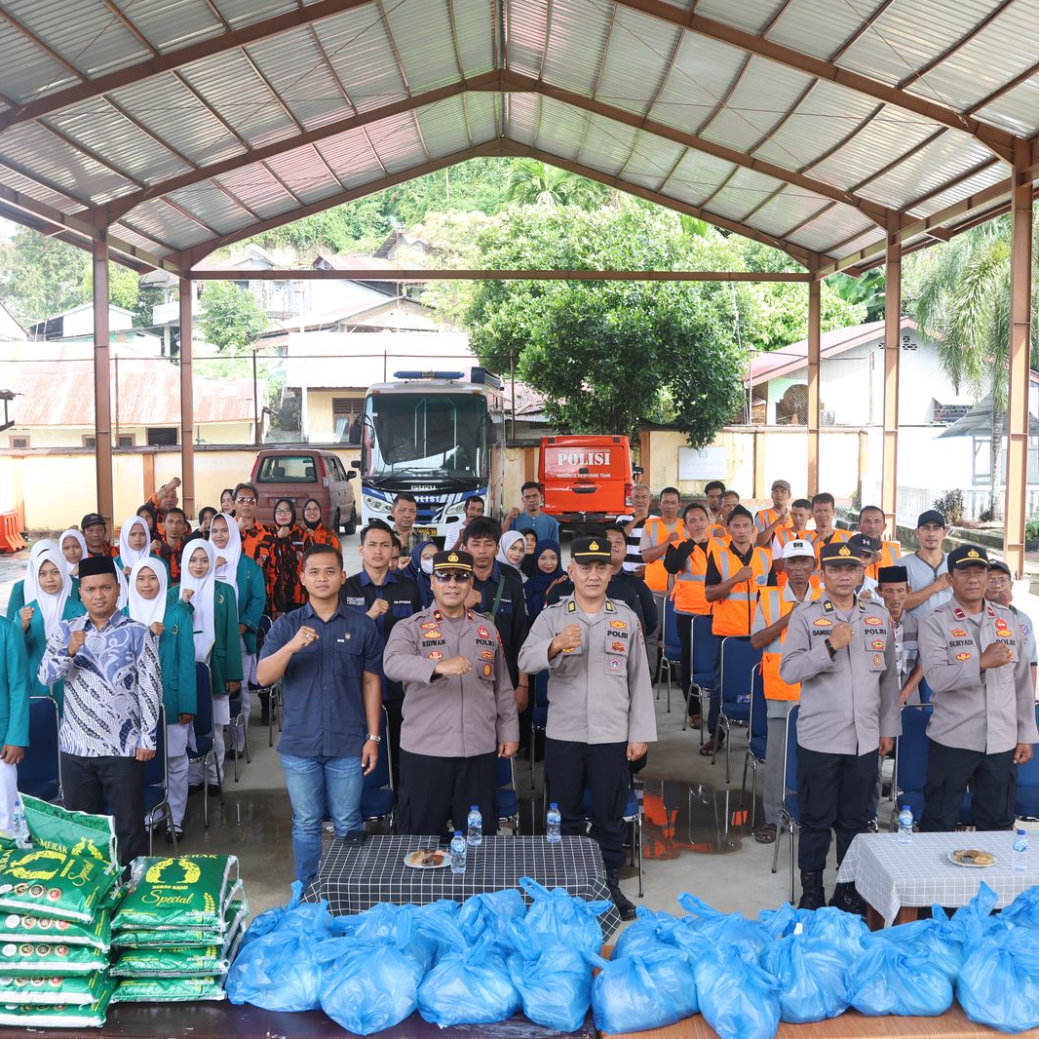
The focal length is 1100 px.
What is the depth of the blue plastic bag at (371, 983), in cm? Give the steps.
Edges: (319, 989), (417, 988)
Real size ≈ 23.7 cm
Apparent size = √((417 - 319)² + (989 - 988)²) = 98 px
Depth = focal length × real size / apparent size = 1100 × 23.7 / 98 = 266.0 cm
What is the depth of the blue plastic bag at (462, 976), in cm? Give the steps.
Edges: (417, 996), (519, 996)
Real size ≈ 24.9 cm
Apparent size = 519 - 417 = 102 px
Depth = focal length × real size / apparent size = 1100 × 24.9 / 102 = 268.5 cm
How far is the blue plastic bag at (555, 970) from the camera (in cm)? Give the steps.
Edges: (554, 933), (554, 1029)
Real size ≈ 23.3 cm
Apparent size = 1029 - 933 = 96 px
Depth = focal length × real size / apparent size = 1100 × 23.3 / 96 = 267.0 cm
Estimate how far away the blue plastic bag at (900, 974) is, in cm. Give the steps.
Edges: (847, 976), (955, 976)
Real size ≈ 26.8 cm
Apparent size = 955 - 847 = 108 px
Depth = focal length × real size / apparent size = 1100 × 26.8 / 108 = 273.0 cm
